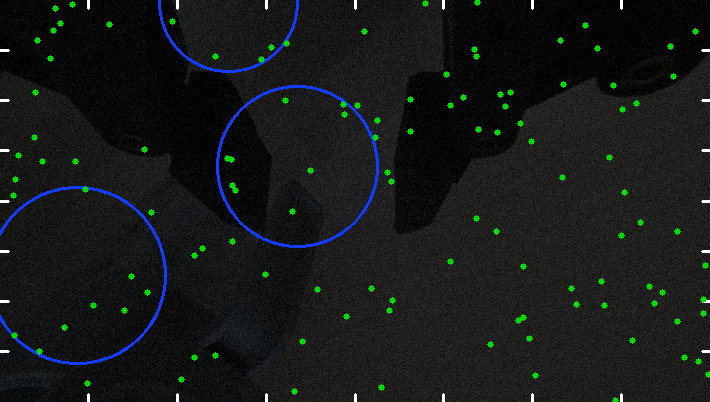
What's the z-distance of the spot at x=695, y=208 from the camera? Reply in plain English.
Roughly 17.9 centimetres from the viewpoint.
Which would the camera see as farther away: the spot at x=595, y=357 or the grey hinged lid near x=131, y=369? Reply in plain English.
I'd go with the spot at x=595, y=357.
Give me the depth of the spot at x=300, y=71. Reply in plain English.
Roughly 14.7 centimetres.
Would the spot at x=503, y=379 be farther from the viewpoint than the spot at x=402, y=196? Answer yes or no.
Yes
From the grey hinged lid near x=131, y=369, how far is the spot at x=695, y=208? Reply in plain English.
It's about 24.2 centimetres.
